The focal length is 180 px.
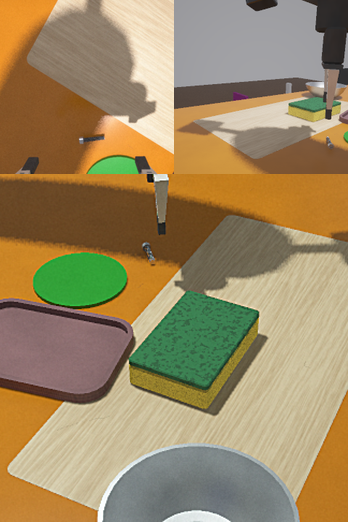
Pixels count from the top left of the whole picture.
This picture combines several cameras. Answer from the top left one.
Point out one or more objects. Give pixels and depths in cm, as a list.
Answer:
- bolt (90, 139): 23.1 cm

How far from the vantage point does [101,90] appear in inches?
8.75

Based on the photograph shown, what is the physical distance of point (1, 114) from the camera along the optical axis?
0.238 metres

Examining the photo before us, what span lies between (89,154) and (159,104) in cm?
11.3

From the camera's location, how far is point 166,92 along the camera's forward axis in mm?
218

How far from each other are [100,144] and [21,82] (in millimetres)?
128

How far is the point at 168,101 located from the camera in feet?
0.721

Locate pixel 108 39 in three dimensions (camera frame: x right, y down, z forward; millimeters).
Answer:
(24, -55, 209)

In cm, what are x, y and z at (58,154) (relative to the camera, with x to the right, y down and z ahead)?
(-3.9, 9.1, 24.6)

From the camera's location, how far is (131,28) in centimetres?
20.4

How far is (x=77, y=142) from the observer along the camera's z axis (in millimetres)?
240

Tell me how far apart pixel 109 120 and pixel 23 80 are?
0.388ft

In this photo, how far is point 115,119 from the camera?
230mm

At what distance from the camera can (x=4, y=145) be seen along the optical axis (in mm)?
248
